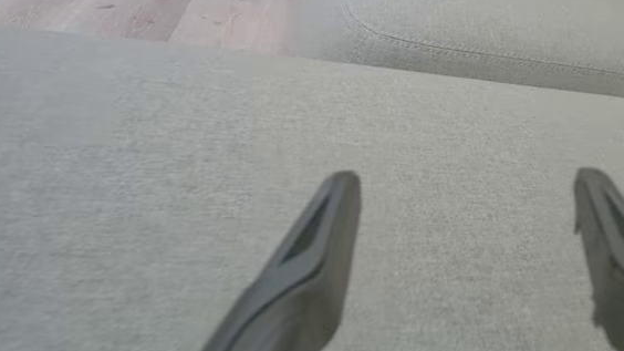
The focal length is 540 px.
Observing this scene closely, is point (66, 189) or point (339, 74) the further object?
point (339, 74)

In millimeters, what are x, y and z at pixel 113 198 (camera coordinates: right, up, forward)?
(-72, -8, 231)

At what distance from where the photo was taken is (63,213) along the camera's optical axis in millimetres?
223

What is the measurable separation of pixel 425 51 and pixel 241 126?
0.307 m

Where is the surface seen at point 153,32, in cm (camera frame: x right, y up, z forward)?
(-31.9, 29.9, 122.8)

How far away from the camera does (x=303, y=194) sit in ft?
0.784

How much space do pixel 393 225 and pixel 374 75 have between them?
16.8 cm

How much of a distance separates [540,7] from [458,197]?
1.509 feet

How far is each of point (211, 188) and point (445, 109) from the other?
0.153m

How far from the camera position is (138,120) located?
0.910 feet

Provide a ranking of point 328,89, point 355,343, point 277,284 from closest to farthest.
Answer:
point 277,284, point 355,343, point 328,89

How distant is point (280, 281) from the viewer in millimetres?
82

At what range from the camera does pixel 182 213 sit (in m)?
0.227

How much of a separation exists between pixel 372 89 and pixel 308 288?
0.900 feet

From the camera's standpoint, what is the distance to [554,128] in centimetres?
31.6

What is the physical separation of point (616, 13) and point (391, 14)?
0.331m

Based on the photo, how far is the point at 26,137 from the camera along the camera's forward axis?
260 millimetres

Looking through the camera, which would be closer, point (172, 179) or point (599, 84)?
point (172, 179)

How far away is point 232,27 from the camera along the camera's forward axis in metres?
1.296

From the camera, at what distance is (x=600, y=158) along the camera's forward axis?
286mm

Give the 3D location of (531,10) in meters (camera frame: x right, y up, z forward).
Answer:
(0.251, 0.194, 0.586)

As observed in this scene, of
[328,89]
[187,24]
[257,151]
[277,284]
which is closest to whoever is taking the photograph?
[277,284]

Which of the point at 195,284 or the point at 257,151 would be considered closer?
the point at 195,284
